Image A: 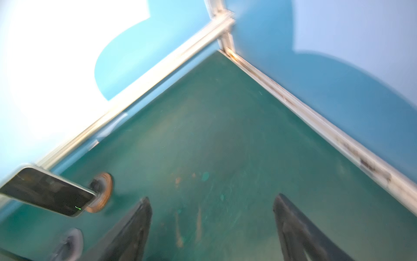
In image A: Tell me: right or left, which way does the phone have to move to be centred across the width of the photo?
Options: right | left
right
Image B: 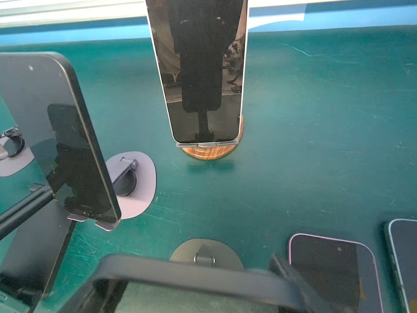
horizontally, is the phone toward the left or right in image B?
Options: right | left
left
